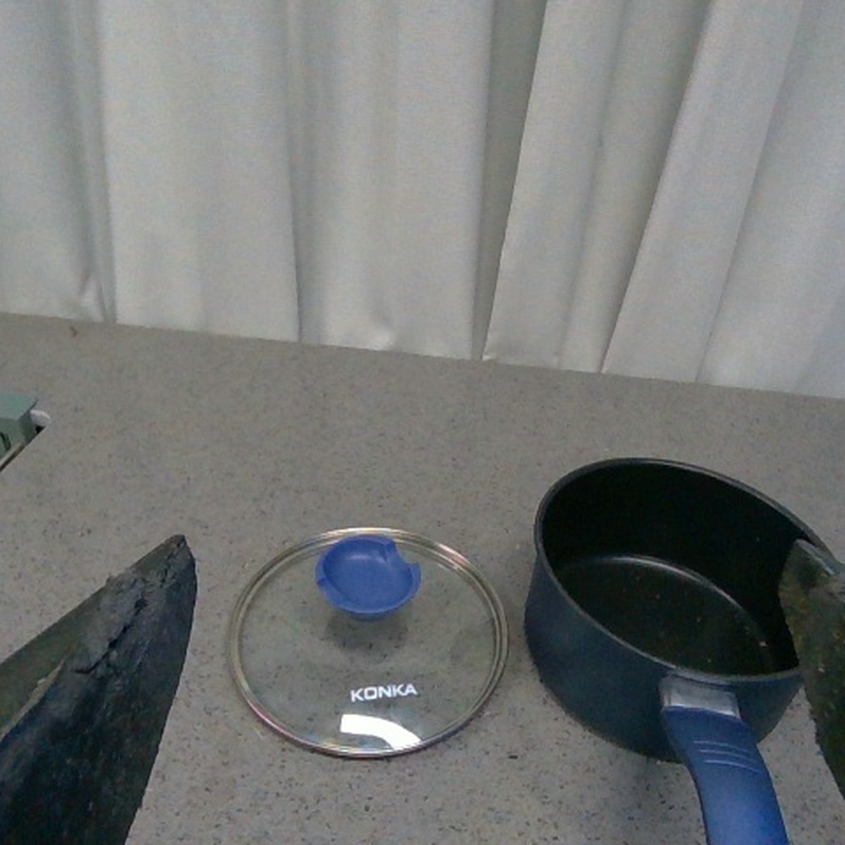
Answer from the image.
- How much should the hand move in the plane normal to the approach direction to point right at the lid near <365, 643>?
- To line the gripper up with the lid near <365, 643> in its own frame, it should move 4.1 cm left and 25.1 cm down.
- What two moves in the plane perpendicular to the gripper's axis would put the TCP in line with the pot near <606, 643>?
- It's 7.9 cm right and 18.4 cm down in the gripper's frame.
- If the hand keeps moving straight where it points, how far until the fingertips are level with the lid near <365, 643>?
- 22.2 cm ahead.
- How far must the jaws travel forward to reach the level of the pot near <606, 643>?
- Roughly 15.8 cm ahead of the tips.
